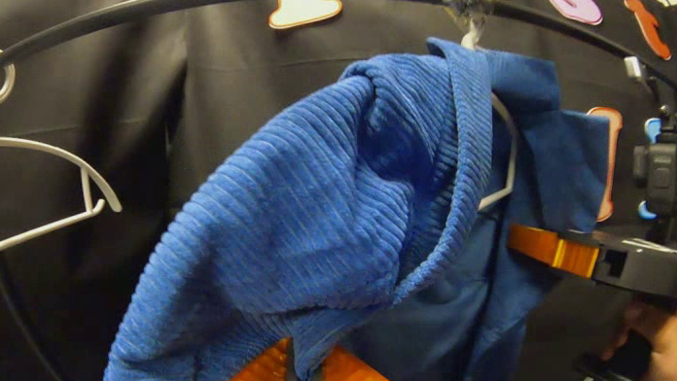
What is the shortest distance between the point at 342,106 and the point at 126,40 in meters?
0.636

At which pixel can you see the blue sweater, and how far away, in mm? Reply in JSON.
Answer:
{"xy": [312, 232], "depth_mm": 102}

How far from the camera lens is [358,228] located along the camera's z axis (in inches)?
4.11

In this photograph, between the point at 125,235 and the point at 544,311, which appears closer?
the point at 125,235

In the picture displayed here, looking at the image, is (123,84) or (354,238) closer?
(354,238)

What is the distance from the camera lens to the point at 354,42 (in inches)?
22.02

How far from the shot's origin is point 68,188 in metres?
0.355

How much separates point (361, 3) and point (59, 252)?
0.772 m

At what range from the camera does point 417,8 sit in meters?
0.524

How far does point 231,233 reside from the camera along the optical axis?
0.092 metres

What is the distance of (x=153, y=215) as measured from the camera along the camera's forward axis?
1.933 feet

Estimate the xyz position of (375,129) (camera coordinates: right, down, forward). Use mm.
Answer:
(14, -25, 112)

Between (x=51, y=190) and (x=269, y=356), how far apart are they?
18.31 inches

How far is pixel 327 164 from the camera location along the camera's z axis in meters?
0.101

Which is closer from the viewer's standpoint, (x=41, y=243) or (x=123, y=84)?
(x=41, y=243)

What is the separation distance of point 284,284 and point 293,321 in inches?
1.03

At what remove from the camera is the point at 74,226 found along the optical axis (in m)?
0.372

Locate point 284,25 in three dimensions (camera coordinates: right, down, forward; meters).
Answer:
(-0.104, -0.400, 0.570)
